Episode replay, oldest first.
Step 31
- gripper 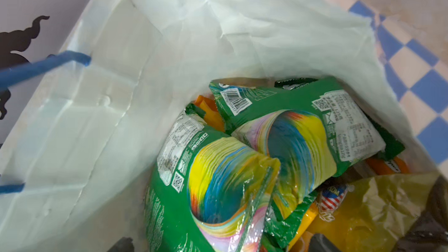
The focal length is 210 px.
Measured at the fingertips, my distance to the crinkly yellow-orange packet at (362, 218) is 114 mm.
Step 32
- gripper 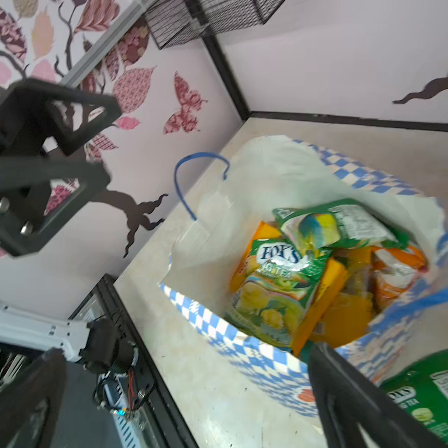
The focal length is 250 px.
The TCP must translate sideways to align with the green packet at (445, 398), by 294 mm right.
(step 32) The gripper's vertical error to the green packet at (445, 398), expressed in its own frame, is 216 mm down.
